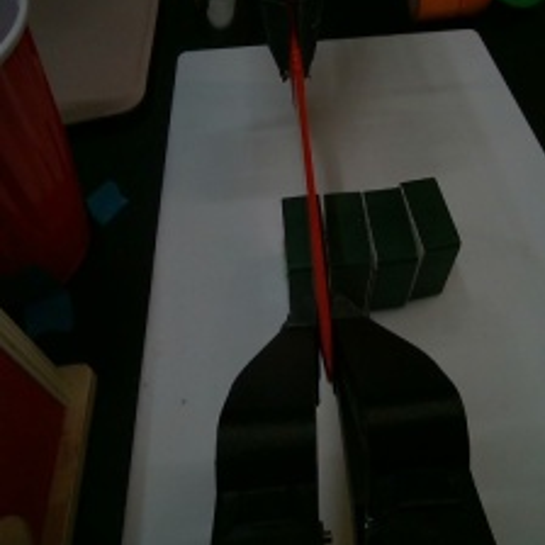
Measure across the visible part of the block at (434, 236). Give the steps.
Actual size ≈ 2.2 cm
Opposite edges: (416, 238), (457, 235)
Size in pixels = √((457 - 416)² + (238 - 235)²) = 41 px
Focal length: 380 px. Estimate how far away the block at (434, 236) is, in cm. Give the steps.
Depth = focal length × actual size / size in pixels = 380 × 2.2 / 41 = 20.4 cm
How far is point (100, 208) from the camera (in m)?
0.252
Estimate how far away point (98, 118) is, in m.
0.289
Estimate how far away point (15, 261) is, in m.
0.195
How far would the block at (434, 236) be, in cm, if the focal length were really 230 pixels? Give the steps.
Depth = focal length × actual size / size in pixels = 230 × 2.2 / 41 = 12.3 cm
